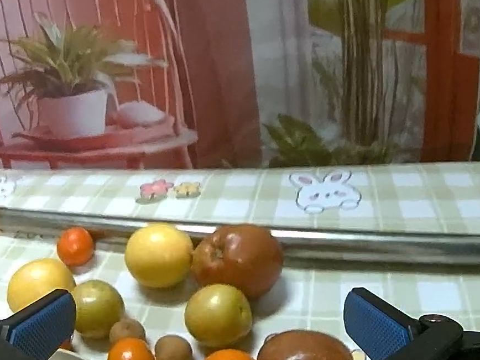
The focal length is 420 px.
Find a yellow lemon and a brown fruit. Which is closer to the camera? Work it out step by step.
Yellow lemon: at (156, 251), depth ≈ 34.4 cm
Brown fruit: at (243, 256), depth ≈ 31.0 cm
Compare the depths: 31.0 < 34.4
Answer: brown fruit
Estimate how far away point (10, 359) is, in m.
0.071
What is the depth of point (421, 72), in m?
0.614
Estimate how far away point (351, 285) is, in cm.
33.8
